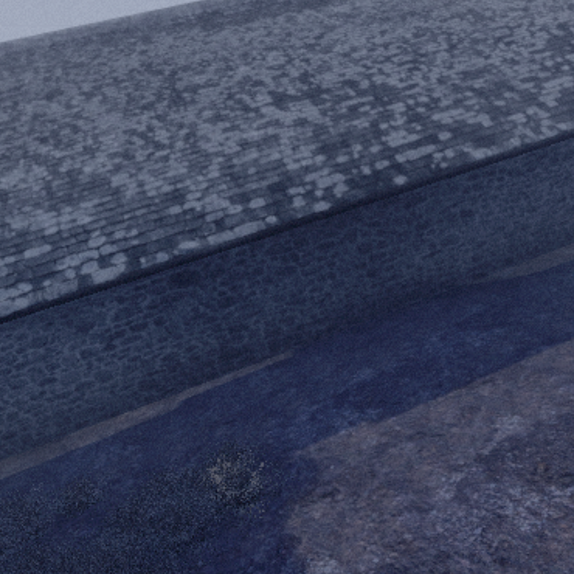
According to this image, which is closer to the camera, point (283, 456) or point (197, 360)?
point (283, 456)

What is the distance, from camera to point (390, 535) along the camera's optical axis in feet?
17.3

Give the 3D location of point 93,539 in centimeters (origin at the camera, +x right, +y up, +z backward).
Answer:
(-252, -334, -648)

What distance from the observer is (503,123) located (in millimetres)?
12663

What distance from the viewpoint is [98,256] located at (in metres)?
10.9

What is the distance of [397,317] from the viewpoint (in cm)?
1181

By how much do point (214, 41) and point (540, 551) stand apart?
15236mm

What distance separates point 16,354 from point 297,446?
6.43 metres

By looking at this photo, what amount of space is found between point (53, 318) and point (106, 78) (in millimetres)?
7292

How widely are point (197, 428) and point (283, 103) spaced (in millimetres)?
8650

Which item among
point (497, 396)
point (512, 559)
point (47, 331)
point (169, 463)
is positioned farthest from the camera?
point (47, 331)

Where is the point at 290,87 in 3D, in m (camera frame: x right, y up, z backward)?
(0.18, 5.23, -13.91)

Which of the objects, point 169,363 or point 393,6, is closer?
point 169,363

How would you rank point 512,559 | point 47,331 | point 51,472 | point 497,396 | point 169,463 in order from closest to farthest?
point 512,559
point 497,396
point 169,463
point 51,472
point 47,331

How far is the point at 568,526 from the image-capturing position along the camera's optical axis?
462 centimetres

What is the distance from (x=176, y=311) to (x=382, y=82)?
8306mm

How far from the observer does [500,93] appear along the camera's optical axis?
1340 centimetres

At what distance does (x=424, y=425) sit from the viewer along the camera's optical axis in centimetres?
714

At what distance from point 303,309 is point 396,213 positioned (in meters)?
3.19

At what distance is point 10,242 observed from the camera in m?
11.3

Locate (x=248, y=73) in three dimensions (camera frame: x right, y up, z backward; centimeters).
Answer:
(-95, 572, -1436)

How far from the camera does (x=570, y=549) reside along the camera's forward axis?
14.3 feet

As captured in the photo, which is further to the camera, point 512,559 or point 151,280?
point 151,280
